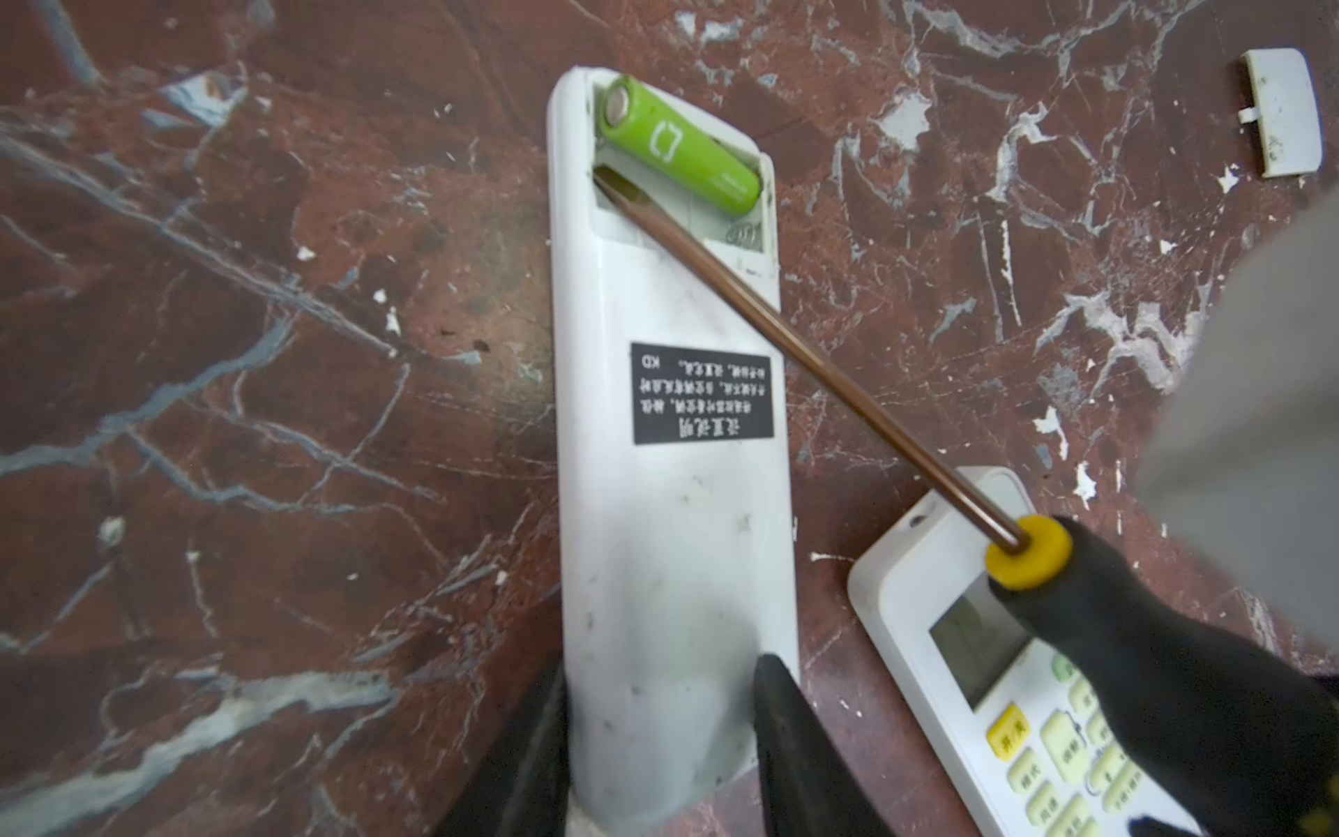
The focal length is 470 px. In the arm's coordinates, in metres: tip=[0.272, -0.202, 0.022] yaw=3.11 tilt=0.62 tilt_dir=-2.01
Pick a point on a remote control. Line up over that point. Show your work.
Remote control: at (674, 552)
Spot straight below the gripper: (662, 688)
Gap right in the image ≈ -0.001 m
Gap up in the image ≈ 0.027 m
Image right, in the arm's axes = (cos(yaw), sin(yaw)) = (cos(3.11), sin(3.11)) = (-1.000, 0.032)
Image up, in the arm's axes = (-sin(yaw), cos(yaw)) = (-0.032, -1.000)
Move = gap right * image right + gap up * image up = -0.001 * (-1.000, 0.032) + 0.027 * (-0.032, -1.000) = (0.000, -0.027) m
Target = tip + move = (0.272, -0.202) + (0.000, -0.027) = (0.272, -0.229) m
Distance to move = sqrt(0.000^2 + (-0.027)^2) = 0.027 m
Lined up before moving (within 0.02 m)? 0.027 >= 0.02, so no
